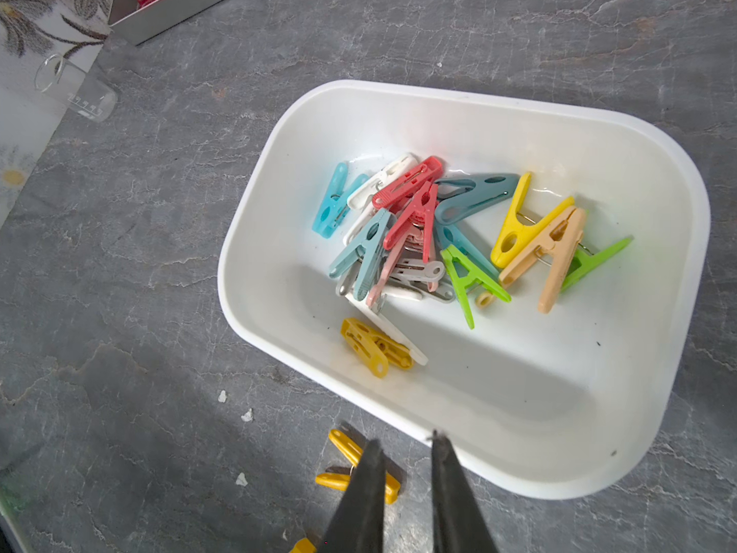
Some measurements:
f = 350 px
Cropping slivers off the image's lower edge, which object is lost sooner, the green clothespin at column 476, row 277 or the red clothespin at column 429, row 170?
the green clothespin
Scanning the image like a line of English text, which would you come to first, the green clothespin at column 476, row 277 or the yellow clothespin at column 330, row 480?
the yellow clothespin
In a mirror-image copy of this picture, where would the green clothespin at column 476, row 277 be relative to the yellow clothespin at column 330, row 480: right or left?
left
A scanner reads this picture one horizontal line at a time, beginning with the top line. Which of the green clothespin at column 476, row 277 or the red clothespin at column 429, row 170 does it reach first?
the red clothespin
